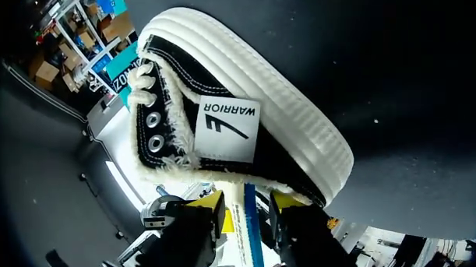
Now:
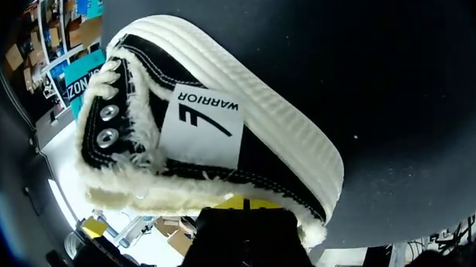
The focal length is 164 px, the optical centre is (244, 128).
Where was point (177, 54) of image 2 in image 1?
[201, 56]
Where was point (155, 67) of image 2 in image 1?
[184, 71]
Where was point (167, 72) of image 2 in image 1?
[195, 76]
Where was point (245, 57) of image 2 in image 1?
[264, 48]
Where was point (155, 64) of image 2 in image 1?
[184, 68]
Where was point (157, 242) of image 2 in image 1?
hidden
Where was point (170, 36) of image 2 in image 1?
[191, 39]
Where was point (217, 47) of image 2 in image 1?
[238, 40]
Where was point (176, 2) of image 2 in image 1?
[190, 1]
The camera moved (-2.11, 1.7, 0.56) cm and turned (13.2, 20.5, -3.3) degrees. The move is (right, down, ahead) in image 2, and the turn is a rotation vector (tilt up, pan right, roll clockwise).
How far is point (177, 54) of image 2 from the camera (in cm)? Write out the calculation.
Same point in image 1: (201, 56)
Lens distortion: too large to triangulate
Depth ≈ 8.8 cm
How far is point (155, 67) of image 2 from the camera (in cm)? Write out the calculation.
Same point in image 1: (184, 71)
Lens distortion: too large to triangulate
Depth ≈ 8.4 cm
